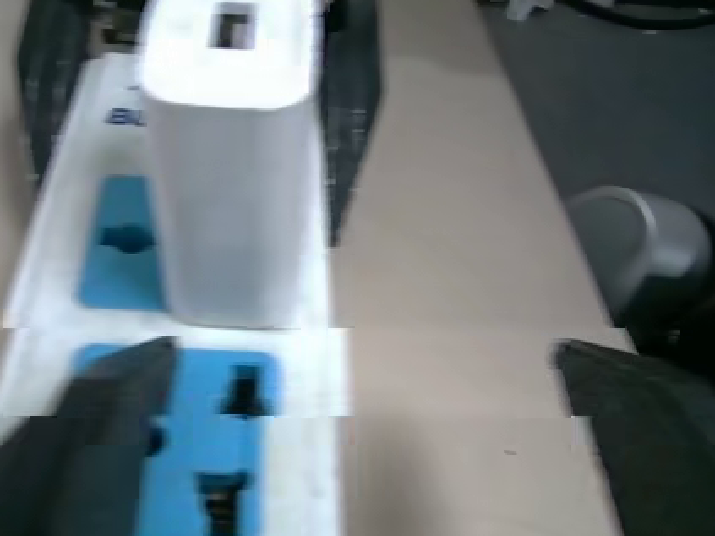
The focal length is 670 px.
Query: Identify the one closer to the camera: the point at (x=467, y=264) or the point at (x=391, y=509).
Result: The point at (x=391, y=509) is closest.
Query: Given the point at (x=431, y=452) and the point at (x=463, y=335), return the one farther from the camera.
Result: The point at (x=463, y=335), I'd say.
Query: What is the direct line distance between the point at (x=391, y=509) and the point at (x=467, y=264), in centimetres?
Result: Around 7.4 cm.
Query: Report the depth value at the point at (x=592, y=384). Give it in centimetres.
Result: Estimated at 10.0 cm.
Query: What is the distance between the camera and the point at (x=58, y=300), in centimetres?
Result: Looks like 12.4 cm.
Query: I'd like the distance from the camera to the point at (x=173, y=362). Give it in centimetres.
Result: That's 10.7 cm.
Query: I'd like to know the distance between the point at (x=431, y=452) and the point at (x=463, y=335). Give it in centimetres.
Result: roughly 3.4 cm
